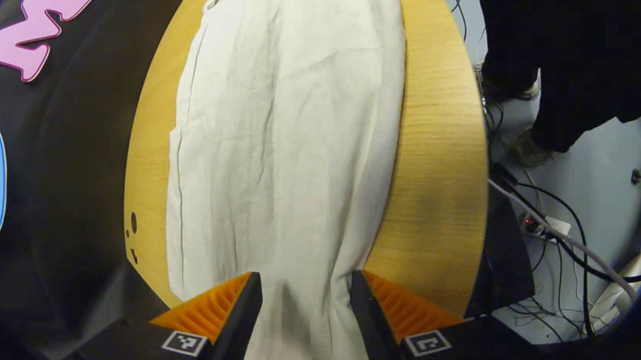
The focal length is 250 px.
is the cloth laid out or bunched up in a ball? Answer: It's laid out lengthwise, fairly flat with some wrinkles.
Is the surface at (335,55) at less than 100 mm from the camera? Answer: No
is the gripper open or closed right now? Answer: It's open, with a wide gap between the two orange fingers.
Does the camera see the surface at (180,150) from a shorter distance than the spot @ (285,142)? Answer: No
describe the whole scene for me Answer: A long off-white piece of fabric lies across a wooden table with rounded edges, seen from above two orange gripper fingers. On the right, someone in dark clothing stands on a grey floor with lots of loose cables. On the left there's a black surface with a pink letter-like shape and part of a blue shape at the edge.
